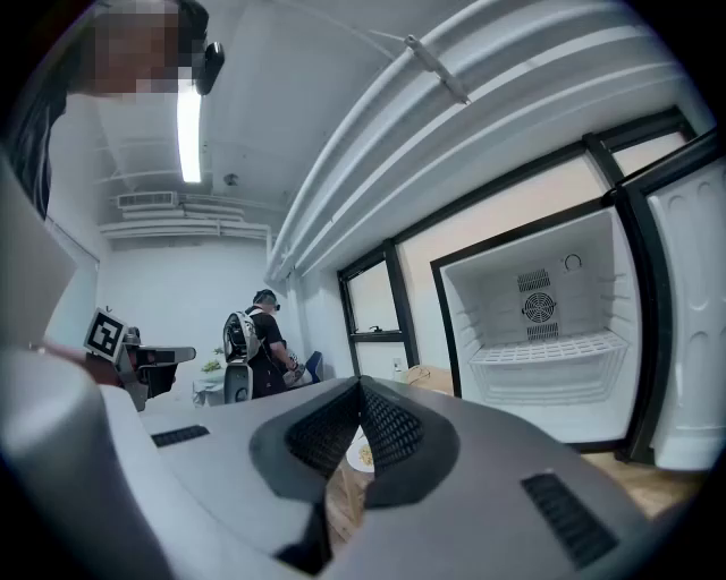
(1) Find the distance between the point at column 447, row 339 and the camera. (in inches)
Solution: 14.0
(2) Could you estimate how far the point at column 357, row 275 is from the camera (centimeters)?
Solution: 189.8
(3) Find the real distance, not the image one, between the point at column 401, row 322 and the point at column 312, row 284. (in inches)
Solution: 50.0
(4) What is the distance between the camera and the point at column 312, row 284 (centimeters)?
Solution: 214.9
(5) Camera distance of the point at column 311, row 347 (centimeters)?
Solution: 228.9
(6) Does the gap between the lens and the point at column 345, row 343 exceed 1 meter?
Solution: Yes.
